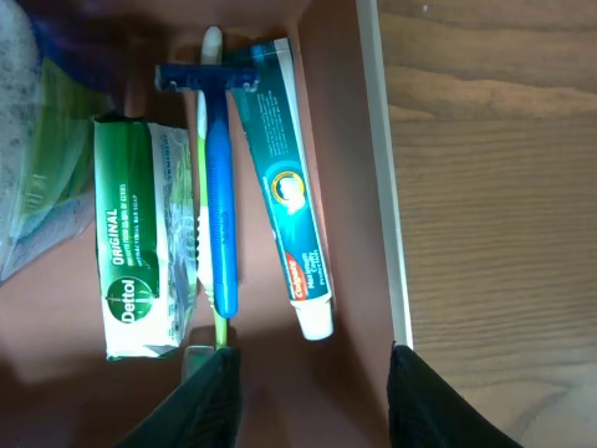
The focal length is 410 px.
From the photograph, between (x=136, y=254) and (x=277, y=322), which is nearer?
(x=136, y=254)

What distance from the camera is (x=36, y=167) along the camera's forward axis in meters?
0.100

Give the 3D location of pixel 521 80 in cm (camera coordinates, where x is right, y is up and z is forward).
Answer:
(12.5, 8.0, 22.2)

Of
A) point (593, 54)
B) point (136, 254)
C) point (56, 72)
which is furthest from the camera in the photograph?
point (593, 54)

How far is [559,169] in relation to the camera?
9.33 inches

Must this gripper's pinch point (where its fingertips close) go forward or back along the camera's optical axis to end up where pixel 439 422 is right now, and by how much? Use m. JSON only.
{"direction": "back", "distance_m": 0.037}

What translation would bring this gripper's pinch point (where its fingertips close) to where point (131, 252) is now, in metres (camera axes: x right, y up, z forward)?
(-0.059, 0.024, 0.046)

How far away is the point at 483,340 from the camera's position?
0.816 feet

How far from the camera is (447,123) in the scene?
0.218m

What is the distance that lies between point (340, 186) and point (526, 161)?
0.132 metres

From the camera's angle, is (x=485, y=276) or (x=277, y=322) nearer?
(x=277, y=322)

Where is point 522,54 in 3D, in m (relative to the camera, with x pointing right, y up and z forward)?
(0.124, 0.094, 0.219)

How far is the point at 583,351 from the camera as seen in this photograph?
0.267m

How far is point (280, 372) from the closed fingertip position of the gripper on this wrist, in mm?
136

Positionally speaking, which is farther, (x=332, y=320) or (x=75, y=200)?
(x=332, y=320)

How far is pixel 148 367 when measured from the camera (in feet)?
0.682

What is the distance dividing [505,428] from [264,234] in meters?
0.212

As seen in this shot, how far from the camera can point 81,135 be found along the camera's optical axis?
13.0 cm

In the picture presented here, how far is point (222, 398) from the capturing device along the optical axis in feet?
0.267

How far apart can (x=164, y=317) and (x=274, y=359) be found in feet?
0.293

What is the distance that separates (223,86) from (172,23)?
4.4cm

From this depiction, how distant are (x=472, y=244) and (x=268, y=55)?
154mm

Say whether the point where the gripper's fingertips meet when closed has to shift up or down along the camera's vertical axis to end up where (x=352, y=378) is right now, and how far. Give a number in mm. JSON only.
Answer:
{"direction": "down", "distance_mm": 49}

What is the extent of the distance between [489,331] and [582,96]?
0.494 feet

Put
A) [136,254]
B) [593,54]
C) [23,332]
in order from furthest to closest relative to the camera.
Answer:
[593,54] > [23,332] > [136,254]

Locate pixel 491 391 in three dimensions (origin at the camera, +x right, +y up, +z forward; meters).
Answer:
(0.125, -0.108, 0.257)

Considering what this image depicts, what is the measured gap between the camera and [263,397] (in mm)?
222
